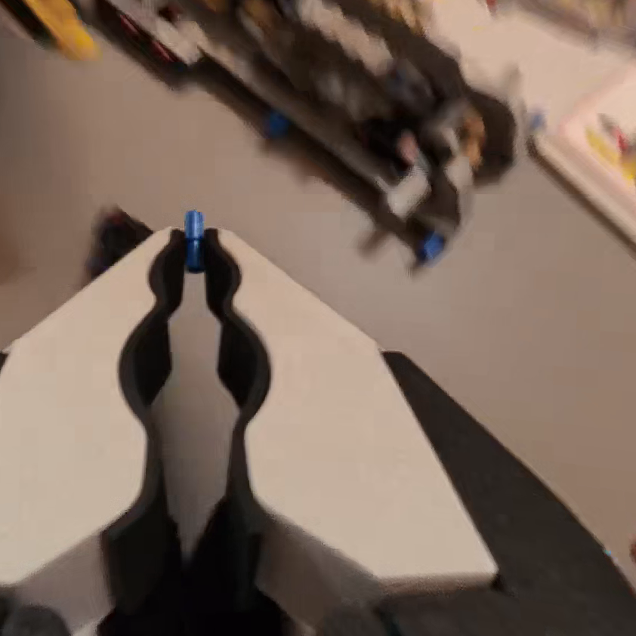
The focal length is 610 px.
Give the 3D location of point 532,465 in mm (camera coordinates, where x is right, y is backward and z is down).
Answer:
(59, -196, 43)

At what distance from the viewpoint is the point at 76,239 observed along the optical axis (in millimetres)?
181

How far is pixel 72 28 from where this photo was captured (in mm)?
124

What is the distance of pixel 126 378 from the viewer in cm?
8.7

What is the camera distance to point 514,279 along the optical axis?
21.4 cm

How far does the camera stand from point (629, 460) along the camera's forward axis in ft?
0.669

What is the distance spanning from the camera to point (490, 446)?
0.282ft

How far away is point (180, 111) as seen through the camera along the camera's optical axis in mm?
204

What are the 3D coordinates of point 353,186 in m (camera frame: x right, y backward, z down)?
(0.009, -0.211, -0.045)

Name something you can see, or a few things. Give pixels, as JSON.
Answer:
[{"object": "blue pin", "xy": [192, 239]}]

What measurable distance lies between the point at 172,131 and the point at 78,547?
0.166 meters

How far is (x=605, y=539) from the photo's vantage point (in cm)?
19.5
